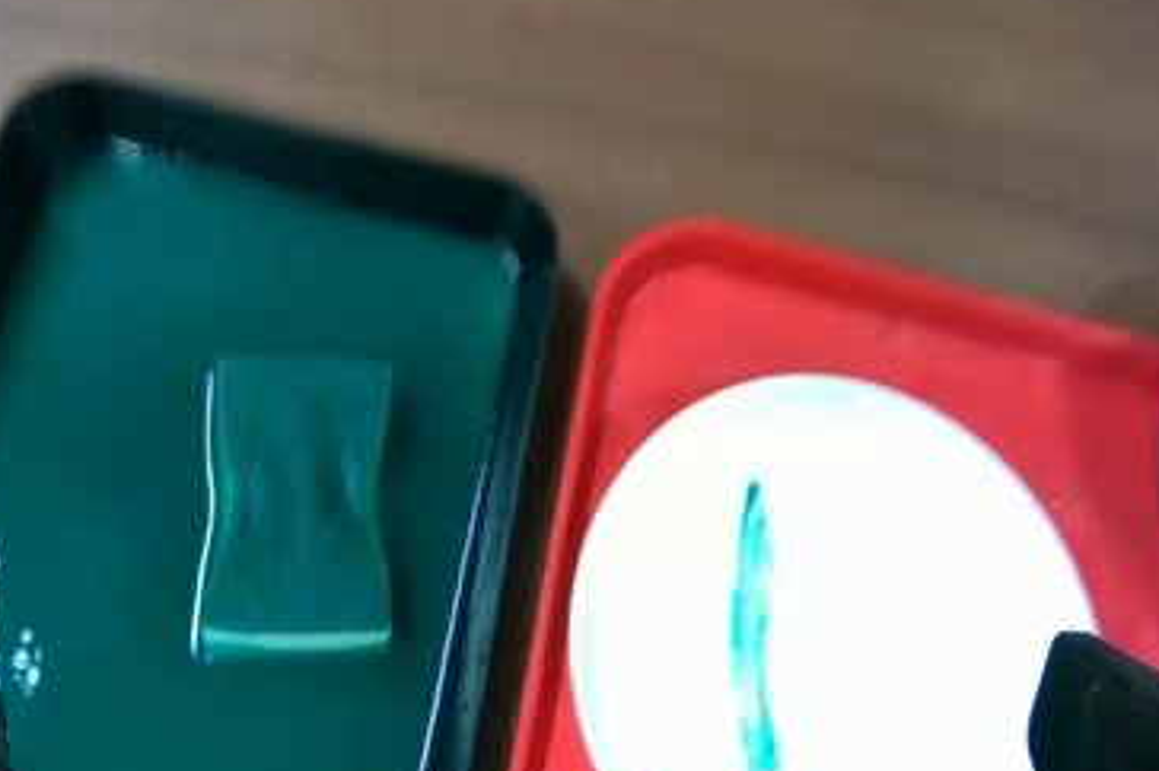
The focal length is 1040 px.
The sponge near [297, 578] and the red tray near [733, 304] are 195 millimetres apart.
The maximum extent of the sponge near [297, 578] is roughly 90 millimetres.
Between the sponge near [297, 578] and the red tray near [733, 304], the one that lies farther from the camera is the red tray.
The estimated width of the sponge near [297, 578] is 50 millimetres.
